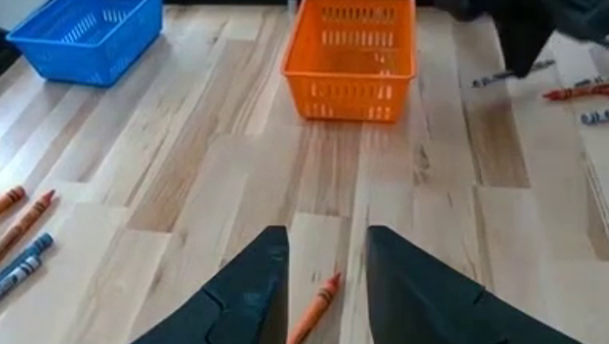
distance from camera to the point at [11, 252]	37.9 cm.
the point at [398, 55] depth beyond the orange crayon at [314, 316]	19.6 cm.
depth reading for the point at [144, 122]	48.9 cm.
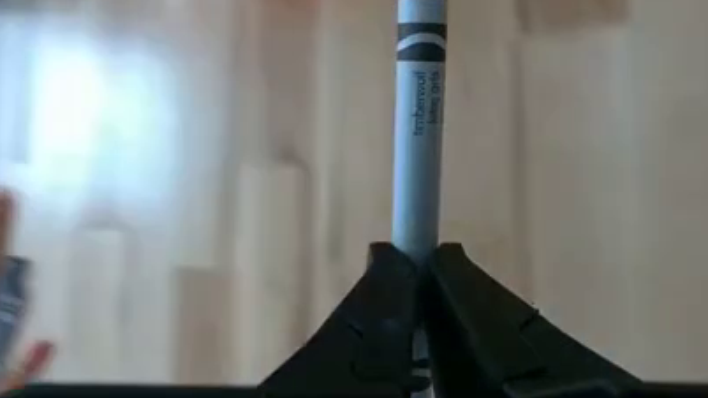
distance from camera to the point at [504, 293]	8.3 cm.
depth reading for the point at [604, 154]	19.8 cm.
